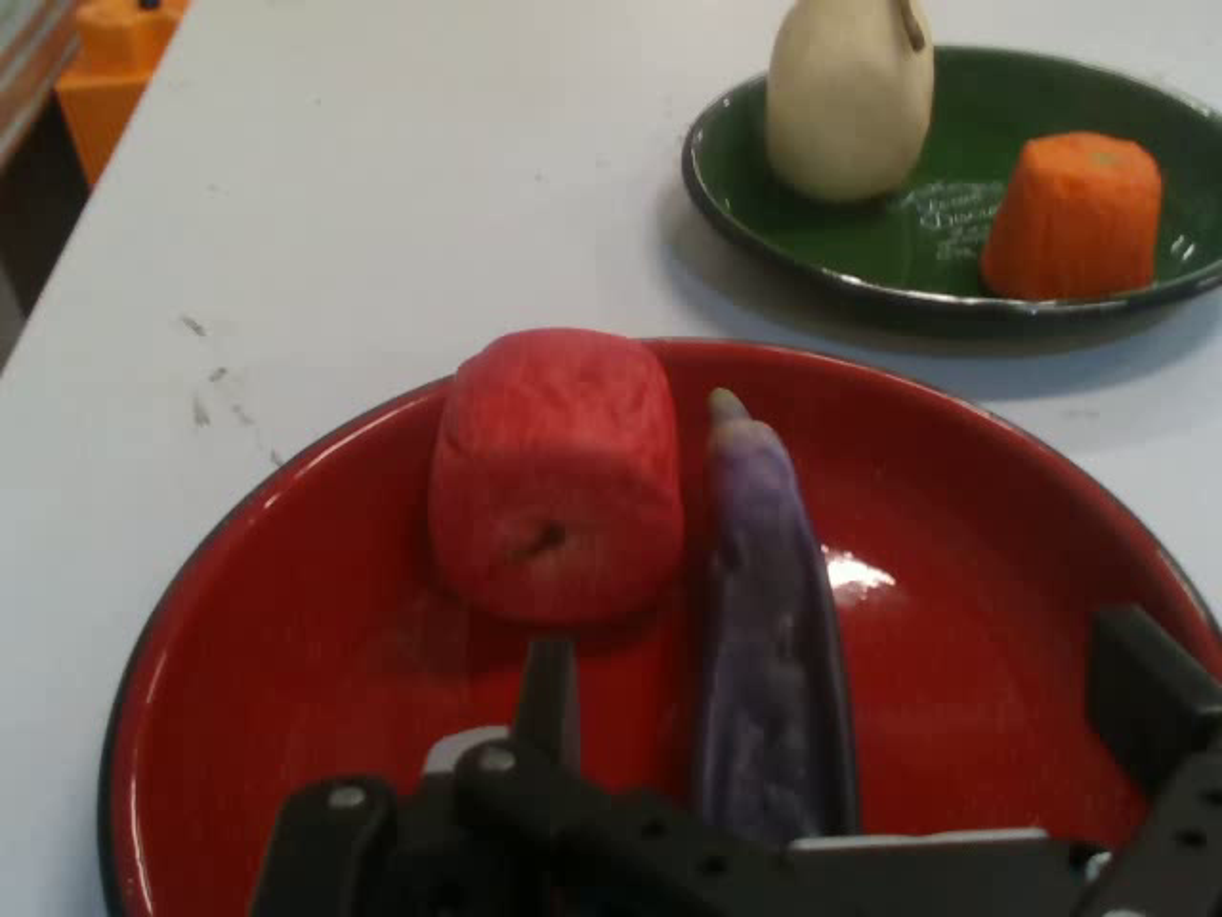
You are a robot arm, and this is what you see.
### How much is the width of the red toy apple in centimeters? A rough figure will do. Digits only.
6

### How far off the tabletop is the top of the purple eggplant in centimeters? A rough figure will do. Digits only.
4

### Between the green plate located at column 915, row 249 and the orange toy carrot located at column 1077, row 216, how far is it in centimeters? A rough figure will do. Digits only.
7

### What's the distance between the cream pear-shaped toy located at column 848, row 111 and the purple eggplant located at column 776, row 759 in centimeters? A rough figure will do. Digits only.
29

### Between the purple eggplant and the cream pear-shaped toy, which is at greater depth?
cream pear-shaped toy

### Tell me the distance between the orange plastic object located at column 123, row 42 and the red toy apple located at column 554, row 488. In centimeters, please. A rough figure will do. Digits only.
71

